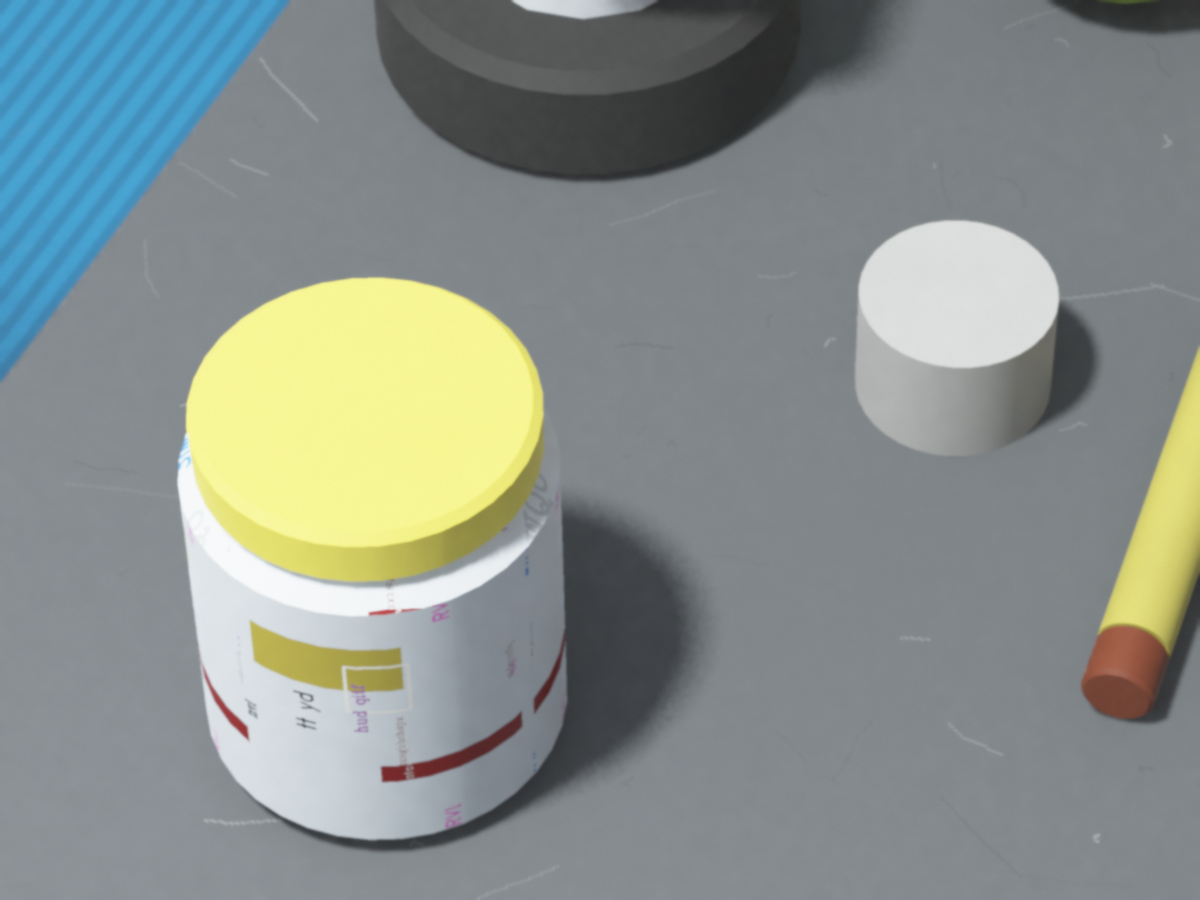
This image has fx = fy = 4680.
Tell me the distance from the viewpoint to the point at [705, 327]. A rough figure will do. Reply in plain English. The camera depth at the point at [705, 327] is 1101 millimetres.
does the camera sit more than 2000 millimetres from the cylinder at pixel [955, 338] nope
What depth would a depth sensor at the camera report for the jar at pixel [375, 558]? A rough figure will do. Reply in plain English. Seen from the camera, the jar at pixel [375, 558] lies at a depth of 931 millimetres.
Compute the depth of the point at [277, 514] in camera coordinates. A rough figure will do. Reply in plain English. The point at [277, 514] sits 931 millimetres from the camera.
From this vantage point, how far off is the point at [1014, 293]? A rough figure will do. Reply in plain English. The estimated depth of the point at [1014, 293] from the camera is 1065 millimetres.
What's the distance from my viewpoint to the point at [502, 623]? A rough figure will do. Reply in plain English. Seen from the camera, the point at [502, 623] lies at a depth of 960 millimetres.
What's the z-distance of the point at [202, 341] from the camera? A rough figure will do. Reply in plain English. The camera sees the point at [202, 341] at a depth of 1100 millimetres.
Tell me how far into the scene the point at [1198, 383] sits, measured from the camera. A rough figure will do. Reply in plain English. The point at [1198, 383] sits 1067 millimetres from the camera.
